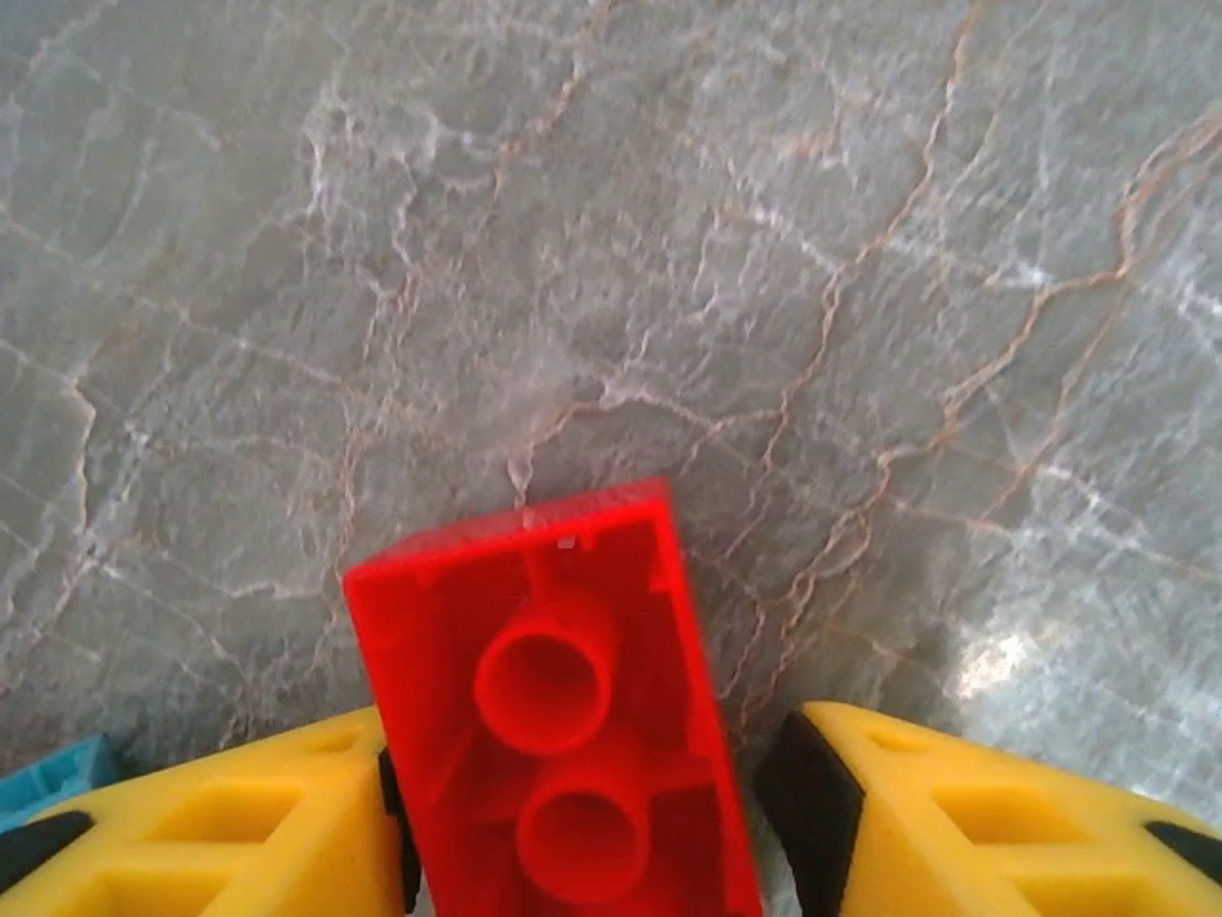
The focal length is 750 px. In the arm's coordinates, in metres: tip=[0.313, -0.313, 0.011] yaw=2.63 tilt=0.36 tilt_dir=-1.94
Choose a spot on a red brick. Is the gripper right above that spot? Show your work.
Red brick: pixel (545, 698)
Where the gripper would land: (611, 738)
Gap right in the image: about -0.005 m
Gap up in the image: about 0.012 m
Image right, in the arm's axes = (cos(yaw), sin(yaw)) = (cos(2.63), sin(2.63)) = (-0.872, 0.490)
Image up, in the arm's axes = (-sin(yaw), cos(yaw)) = (-0.490, -0.872)
Move = gap right * image right + gap up * image up = -0.005 * (-0.872, 0.490) + 0.012 * (-0.490, -0.872) = (-0.002, -0.013) m
New position = tip + move = (0.313, -0.313) + (-0.002, -0.013) = (0.311, -0.326) m
Distance to move = sqrt((-0.002)^2 + (-0.013)^2) = 0.013 m
Lined up (within 0.02 m)? 0.013 < 0.02, so yes
